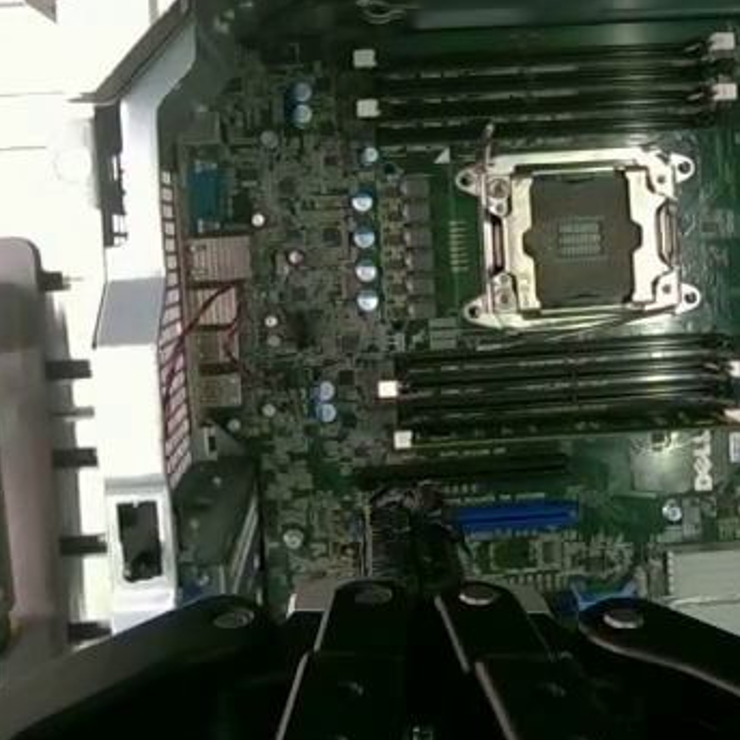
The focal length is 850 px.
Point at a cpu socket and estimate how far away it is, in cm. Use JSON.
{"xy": [579, 235], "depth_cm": 35.9}
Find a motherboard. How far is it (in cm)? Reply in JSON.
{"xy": [541, 304], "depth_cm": 35.9}
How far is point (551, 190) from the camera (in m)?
0.358
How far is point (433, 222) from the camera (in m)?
0.358
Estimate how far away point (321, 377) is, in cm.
36.0
